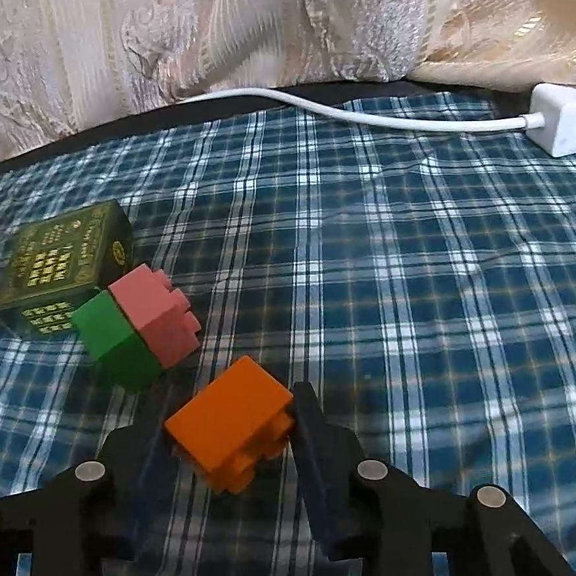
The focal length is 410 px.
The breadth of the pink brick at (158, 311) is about 0.9 inches.
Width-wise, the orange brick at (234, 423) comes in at 1.2 inches.
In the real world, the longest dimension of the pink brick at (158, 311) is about 1.7 inches.
